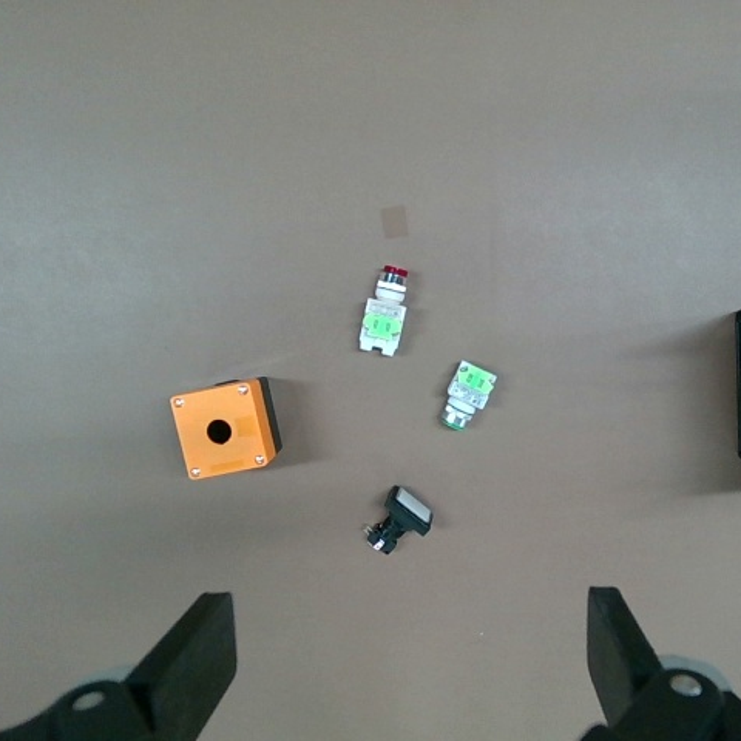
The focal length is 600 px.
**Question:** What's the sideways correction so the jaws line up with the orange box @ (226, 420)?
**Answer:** Around 19.0 centimetres left.

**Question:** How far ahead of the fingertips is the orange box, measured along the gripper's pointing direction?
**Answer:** Looks like 36.4 centimetres.

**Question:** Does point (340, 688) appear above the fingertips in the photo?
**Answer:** No.

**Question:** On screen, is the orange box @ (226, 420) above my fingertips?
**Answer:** Yes.

